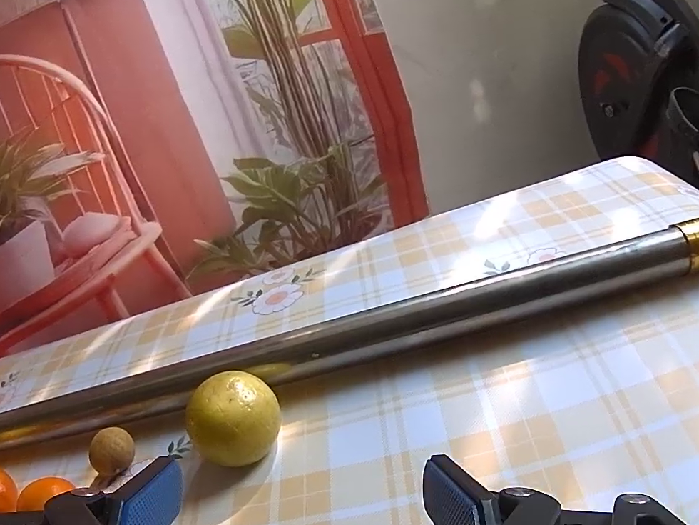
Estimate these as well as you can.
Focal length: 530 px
Would a 0.02 m slot accommodate the large lemon @ x=234, y=409 widthwise?
no
